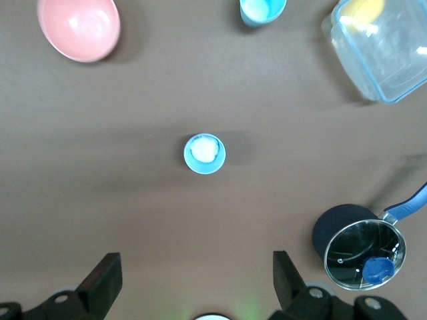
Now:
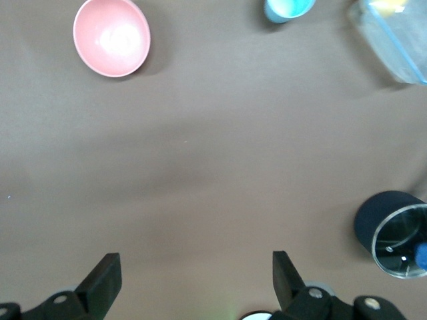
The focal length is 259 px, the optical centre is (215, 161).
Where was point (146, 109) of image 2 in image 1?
[113, 98]
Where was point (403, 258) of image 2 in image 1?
[357, 271]
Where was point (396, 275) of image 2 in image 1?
[344, 287]
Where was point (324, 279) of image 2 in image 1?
hidden
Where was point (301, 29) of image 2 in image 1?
[275, 35]
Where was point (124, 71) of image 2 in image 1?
[92, 56]
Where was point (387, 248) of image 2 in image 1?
[338, 260]
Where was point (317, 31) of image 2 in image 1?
[290, 38]
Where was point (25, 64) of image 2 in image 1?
out of view
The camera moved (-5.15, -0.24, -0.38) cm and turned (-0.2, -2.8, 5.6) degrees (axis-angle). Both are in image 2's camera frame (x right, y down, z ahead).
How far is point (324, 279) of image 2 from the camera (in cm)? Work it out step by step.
Match in image 1: hidden, so can't triangulate
Estimated depth ≈ 65.2 cm
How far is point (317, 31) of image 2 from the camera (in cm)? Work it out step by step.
Match in image 1: (290, 38)
Lens distortion: small
Corrected for the turn = (290, 38) rotated by (0.2, 2.8, -5.6) degrees = (291, 28)
Shift in x = 291 - 317 = -26 px
Pixels from centre = 291 - 215 = 76 px
Depth = (focal length × move right - pixels from centre × move ahead) / shift = (259 × (-5.15) - 76 × (-0.38)) / (-26) = (-1333.85 - (-28.88)) / (-26) = -1304.97 / (-26) = 50.2 cm
